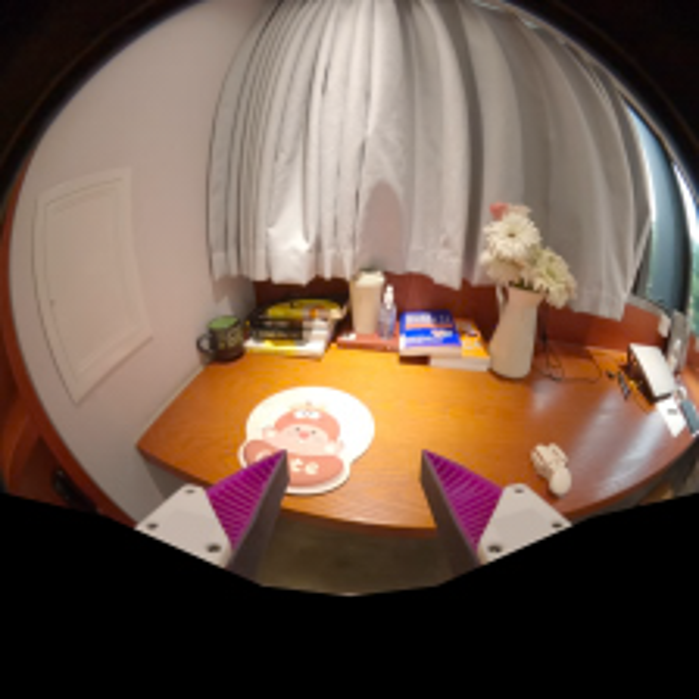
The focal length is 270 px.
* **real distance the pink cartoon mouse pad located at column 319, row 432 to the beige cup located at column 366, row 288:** 14 inches.
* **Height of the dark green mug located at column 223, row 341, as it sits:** 4 inches.
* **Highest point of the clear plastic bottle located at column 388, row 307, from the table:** 6 inches.
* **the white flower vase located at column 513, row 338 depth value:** 21 inches.
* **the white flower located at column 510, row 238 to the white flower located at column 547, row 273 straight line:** 4 inches.
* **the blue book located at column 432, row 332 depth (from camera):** 26 inches.
